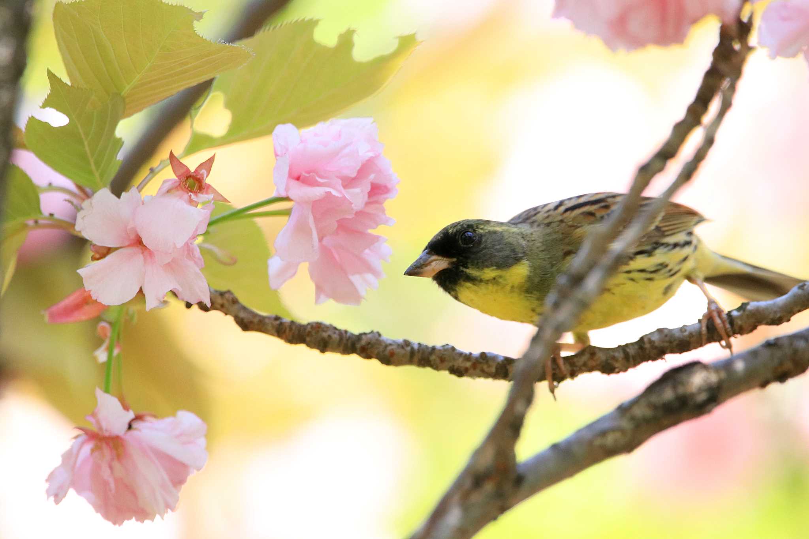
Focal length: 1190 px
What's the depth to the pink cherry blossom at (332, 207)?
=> ~33.6 cm
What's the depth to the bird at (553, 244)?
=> ~48.0 cm
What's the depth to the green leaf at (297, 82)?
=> ~35.5 cm
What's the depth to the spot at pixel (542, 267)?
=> ~46.3 cm
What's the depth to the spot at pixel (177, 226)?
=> ~31.6 cm
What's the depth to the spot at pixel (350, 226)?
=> ~35.0 cm
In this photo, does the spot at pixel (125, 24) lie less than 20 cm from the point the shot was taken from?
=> no
